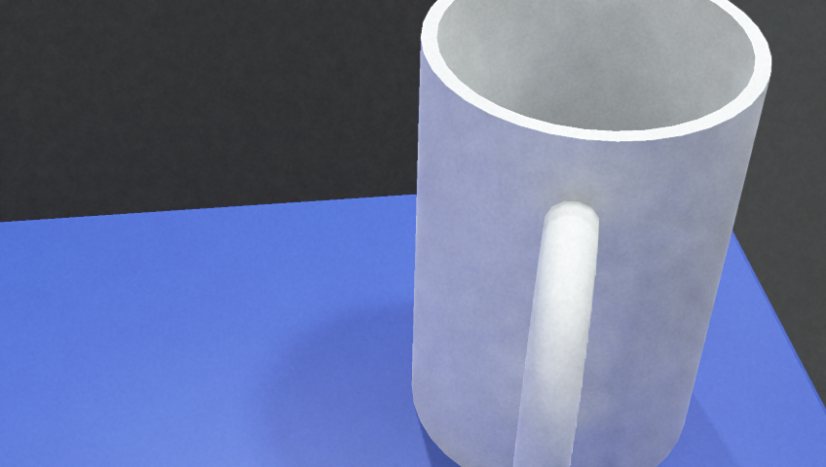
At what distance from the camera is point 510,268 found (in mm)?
230

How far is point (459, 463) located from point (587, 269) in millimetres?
88

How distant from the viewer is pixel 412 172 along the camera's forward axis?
0.60 metres

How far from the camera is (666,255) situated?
0.742 feet

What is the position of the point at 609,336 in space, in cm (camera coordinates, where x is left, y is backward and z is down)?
(-3.8, -23.6, 2.0)

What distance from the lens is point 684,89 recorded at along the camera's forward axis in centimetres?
26.0

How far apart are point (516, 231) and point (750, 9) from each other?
1804 mm

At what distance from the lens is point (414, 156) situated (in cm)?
59.1

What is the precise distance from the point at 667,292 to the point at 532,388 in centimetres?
4.7

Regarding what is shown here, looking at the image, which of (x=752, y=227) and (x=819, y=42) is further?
(x=819, y=42)

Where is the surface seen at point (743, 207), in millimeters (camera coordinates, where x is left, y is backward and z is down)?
(-418, -1525, -33)

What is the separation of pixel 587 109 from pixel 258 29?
0.29 m

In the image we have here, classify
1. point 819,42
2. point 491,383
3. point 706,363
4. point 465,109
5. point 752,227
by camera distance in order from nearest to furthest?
point 465,109
point 491,383
point 706,363
point 752,227
point 819,42

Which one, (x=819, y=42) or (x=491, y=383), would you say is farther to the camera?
(x=819, y=42)

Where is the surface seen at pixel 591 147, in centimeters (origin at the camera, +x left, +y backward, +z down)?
(-3.1, -20.7, -1.5)

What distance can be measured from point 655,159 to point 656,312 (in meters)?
0.04

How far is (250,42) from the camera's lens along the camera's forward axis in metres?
0.54

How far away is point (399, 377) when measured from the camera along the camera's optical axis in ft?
0.97

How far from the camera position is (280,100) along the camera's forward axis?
0.56 meters

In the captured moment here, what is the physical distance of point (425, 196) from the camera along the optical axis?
24.4 cm

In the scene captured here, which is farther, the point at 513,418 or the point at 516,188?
the point at 513,418

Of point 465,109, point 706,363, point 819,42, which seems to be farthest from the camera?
point 819,42
